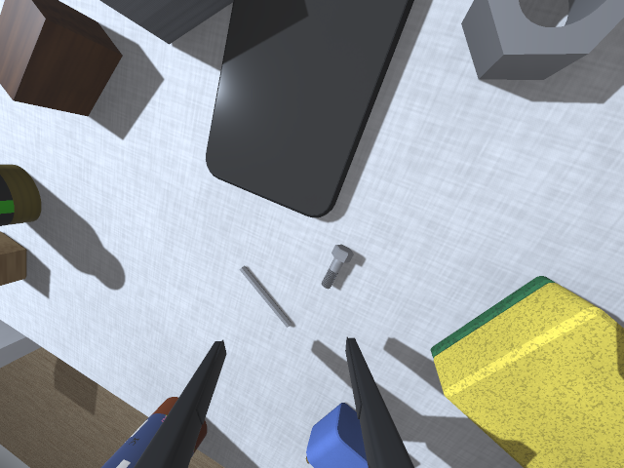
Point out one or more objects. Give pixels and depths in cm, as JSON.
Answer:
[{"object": "sponge", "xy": [541, 377], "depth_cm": 8.5}, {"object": "phone", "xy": [299, 95], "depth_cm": 10.5}, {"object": "block", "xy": [54, 56], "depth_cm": 11.5}, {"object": "nut", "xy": [530, 44], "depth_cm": 7.2}, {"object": "bolt", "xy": [340, 257], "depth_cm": 11.7}, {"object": "charger", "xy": [337, 441], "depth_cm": 12.8}]

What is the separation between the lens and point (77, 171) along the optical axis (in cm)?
16.6

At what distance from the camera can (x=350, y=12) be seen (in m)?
0.09

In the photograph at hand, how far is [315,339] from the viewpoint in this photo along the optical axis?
0.473 feet

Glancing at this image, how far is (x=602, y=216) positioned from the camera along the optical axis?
0.09m

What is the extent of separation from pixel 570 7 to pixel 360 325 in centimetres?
15.7

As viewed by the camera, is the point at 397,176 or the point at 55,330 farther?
the point at 55,330

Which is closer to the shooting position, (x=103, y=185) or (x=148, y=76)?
(x=148, y=76)

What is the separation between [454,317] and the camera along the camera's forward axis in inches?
4.64

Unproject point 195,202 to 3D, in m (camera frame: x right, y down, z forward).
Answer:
(-0.074, -0.020, 0.144)

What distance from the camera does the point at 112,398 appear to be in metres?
1.92

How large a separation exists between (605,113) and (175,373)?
29.5cm

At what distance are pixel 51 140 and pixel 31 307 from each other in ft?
0.58

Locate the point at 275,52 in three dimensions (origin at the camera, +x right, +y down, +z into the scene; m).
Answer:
(-0.017, -0.083, 0.104)

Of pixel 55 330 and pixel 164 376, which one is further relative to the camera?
pixel 55 330

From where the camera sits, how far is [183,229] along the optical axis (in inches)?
5.99

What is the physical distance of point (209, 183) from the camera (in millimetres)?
139

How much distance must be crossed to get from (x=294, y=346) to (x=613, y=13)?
18.8 centimetres
